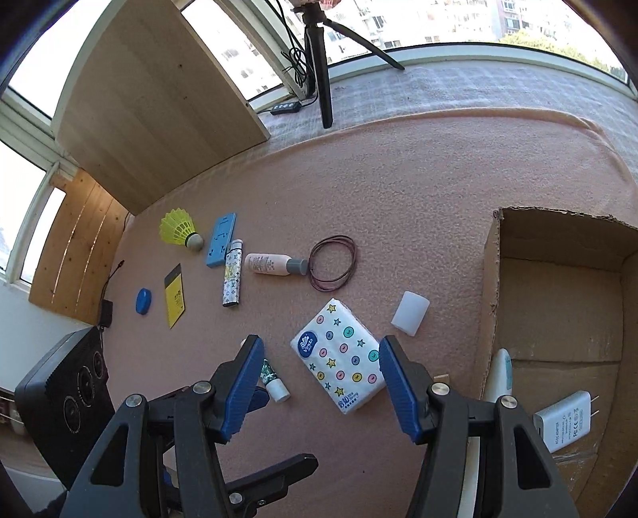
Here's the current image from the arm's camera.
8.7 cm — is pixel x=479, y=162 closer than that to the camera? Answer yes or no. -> no
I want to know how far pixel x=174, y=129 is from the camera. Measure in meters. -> ~0.336 m
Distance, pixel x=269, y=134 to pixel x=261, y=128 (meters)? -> ~0.021 m
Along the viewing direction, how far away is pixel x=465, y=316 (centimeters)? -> ~16.2 cm
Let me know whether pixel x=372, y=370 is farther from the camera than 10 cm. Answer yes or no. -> yes
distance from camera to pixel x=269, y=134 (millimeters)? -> ~361 mm
